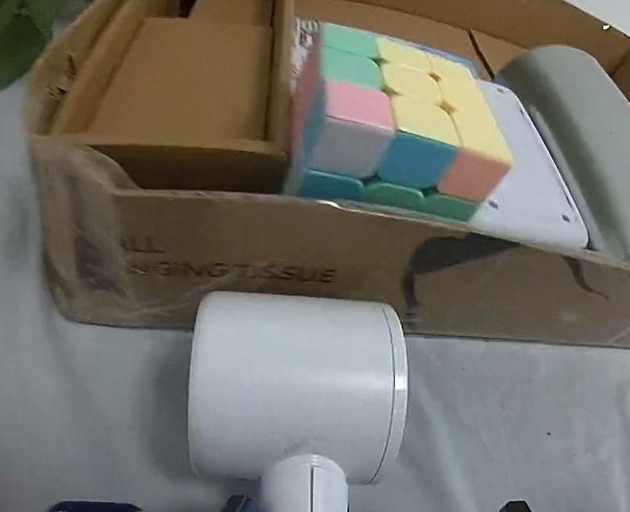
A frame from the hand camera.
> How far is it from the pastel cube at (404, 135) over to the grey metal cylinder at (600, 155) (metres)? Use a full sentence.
The actual distance between the pastel cube at (404, 135) and the grey metal cylinder at (600, 155) is close to 0.129 metres.
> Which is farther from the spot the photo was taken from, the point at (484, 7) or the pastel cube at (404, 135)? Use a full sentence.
Of the point at (484, 7) and the pastel cube at (404, 135), the camera is farther from the point at (484, 7).
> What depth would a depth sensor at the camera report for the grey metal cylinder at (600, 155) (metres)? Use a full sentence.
The photo places the grey metal cylinder at (600, 155) at a depth of 0.187 metres.
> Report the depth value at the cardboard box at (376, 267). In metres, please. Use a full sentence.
From where the picture was taken, the cardboard box at (376, 267) is about 0.138 metres away.
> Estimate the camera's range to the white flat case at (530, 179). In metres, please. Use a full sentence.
The white flat case at (530, 179) sits 0.180 metres from the camera.
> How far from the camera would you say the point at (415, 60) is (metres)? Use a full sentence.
The camera is separated from the point at (415, 60) by 0.143 metres.
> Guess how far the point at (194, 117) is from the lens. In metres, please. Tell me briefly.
The camera depth at the point at (194, 117) is 0.161 metres.
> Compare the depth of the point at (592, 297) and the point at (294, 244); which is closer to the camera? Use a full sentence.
Between the point at (592, 297) and the point at (294, 244), the lens is nearest to the point at (294, 244).
